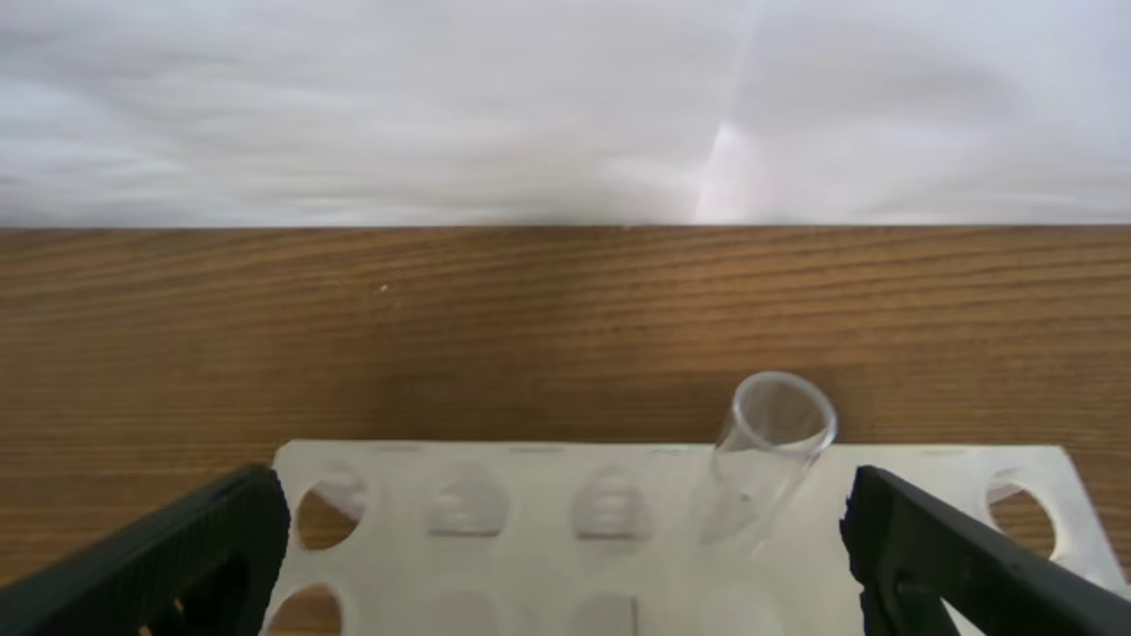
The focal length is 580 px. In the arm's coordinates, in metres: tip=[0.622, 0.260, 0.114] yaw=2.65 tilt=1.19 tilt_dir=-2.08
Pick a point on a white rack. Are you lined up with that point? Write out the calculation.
White rack: at (531, 530)
Going straight down, the gripper lands at: (573, 543)
Error right in the picture ≈ -0.009 m
Error up in the picture ≈ 0.003 m
Picture right, in the arm's axes = (cos(yaw), sin(yaw)) = (cos(2.65), sin(2.65)) = (-0.882, 0.472)
Picture up, in the arm's axes = (-sin(yaw), cos(yaw)) = (-0.472, -0.882)
Move = error right × picture right + error up × picture up = -0.009 × (-0.882, 0.472) + 0.003 × (-0.472, -0.882) = (0.007, -0.007) m
Target = tip + move = (0.622, 0.260) + (0.007, -0.007) = (0.629, 0.253) m
Distance to move = √(0.007² + (-0.007)²) = 0.010 m
Lined up (within 0.02 m)? 0.010 < 0.02, so yes
